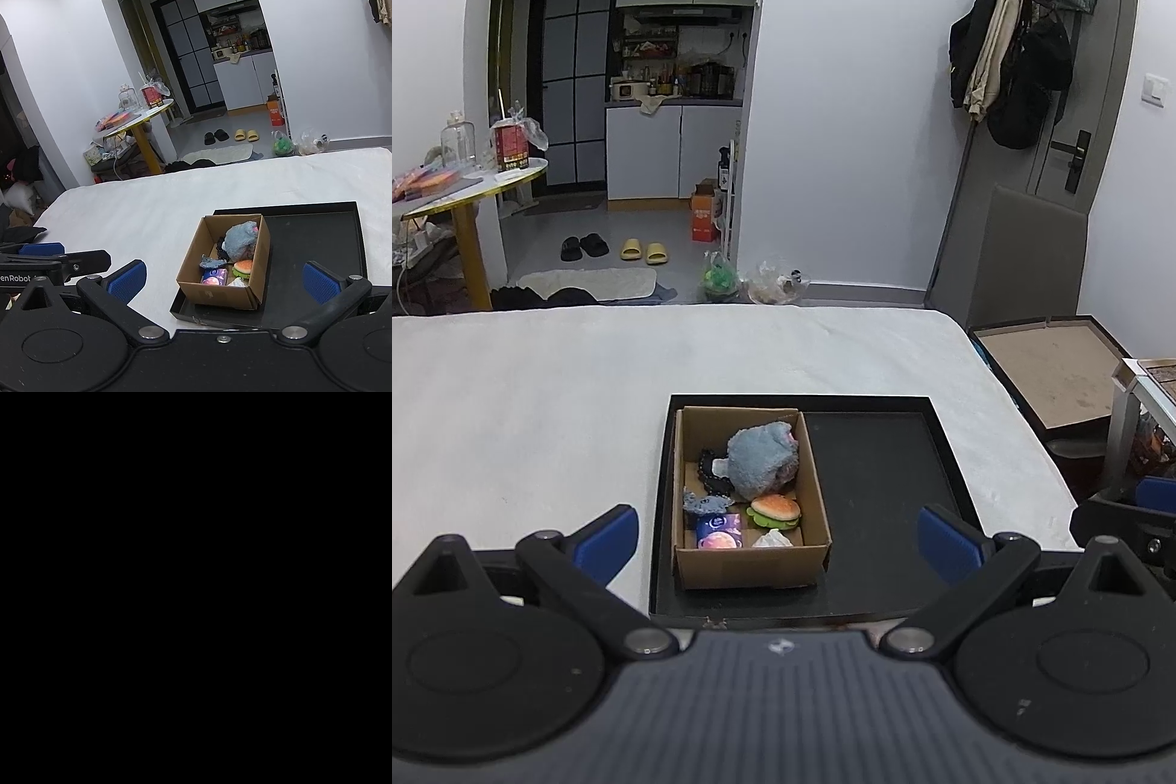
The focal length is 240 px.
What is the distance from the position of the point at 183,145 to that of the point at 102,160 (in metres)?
0.959

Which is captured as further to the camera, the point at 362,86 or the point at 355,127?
the point at 355,127

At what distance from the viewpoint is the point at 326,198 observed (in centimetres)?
58.0

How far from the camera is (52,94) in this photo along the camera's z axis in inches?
55.11

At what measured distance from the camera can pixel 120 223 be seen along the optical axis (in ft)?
2.787

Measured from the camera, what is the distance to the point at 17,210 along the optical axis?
195.4 cm

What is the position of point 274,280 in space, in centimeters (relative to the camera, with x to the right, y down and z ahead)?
(15.4, 16.9, 44.7)

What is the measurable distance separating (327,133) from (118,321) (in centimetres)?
173.2

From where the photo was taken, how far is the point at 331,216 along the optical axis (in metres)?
0.512

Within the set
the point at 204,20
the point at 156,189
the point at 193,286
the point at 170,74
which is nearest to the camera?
the point at 193,286

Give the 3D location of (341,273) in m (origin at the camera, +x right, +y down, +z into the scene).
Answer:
(0.277, 0.150, 0.392)

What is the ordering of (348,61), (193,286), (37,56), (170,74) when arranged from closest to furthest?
(193,286) < (348,61) < (37,56) < (170,74)

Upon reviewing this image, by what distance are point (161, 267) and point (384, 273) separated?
0.510m

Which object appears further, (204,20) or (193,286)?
(204,20)

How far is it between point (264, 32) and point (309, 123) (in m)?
1.520

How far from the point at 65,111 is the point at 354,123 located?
202.2cm

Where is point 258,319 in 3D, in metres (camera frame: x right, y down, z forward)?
(0.109, 0.225, 0.393)

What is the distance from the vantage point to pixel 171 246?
2.140ft

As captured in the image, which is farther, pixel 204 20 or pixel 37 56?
pixel 204 20

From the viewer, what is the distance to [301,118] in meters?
1.460

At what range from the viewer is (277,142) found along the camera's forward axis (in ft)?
5.040

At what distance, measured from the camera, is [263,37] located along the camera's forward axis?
87.48 inches

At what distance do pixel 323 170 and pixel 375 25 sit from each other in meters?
1.168
